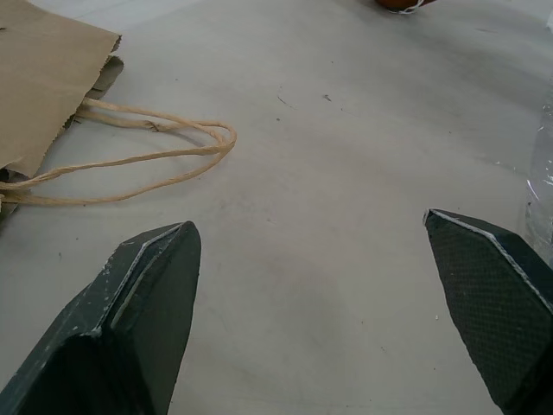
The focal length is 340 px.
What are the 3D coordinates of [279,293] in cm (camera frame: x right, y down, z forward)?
(0.0, 3.7, 14.5)

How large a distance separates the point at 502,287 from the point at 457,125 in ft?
0.765

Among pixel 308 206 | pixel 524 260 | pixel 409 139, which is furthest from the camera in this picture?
pixel 409 139

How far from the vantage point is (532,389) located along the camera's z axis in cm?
6.0

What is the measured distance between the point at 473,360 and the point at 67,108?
20.8cm

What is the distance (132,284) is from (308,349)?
90mm

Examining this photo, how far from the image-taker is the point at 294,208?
0.580 feet

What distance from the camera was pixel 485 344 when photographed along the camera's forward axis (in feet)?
0.236

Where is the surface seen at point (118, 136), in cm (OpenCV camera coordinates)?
(-8.7, -3.8, 18.3)

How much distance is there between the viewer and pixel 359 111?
0.249 meters

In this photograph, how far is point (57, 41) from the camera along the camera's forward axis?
20.8 centimetres

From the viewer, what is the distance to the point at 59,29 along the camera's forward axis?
21.4 centimetres

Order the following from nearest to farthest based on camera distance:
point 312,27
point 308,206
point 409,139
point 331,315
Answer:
point 331,315, point 308,206, point 409,139, point 312,27

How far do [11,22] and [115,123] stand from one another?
100 mm

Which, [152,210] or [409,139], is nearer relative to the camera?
[152,210]

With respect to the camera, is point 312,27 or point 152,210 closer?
point 152,210

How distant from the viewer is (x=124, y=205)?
0.155 metres

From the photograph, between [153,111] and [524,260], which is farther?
[153,111]

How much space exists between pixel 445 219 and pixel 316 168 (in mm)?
115

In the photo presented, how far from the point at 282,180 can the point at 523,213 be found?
0.155m

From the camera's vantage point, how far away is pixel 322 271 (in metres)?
0.156

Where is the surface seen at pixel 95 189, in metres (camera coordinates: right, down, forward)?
(-0.085, -0.008, 0.156)

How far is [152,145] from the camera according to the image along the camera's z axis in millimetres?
182
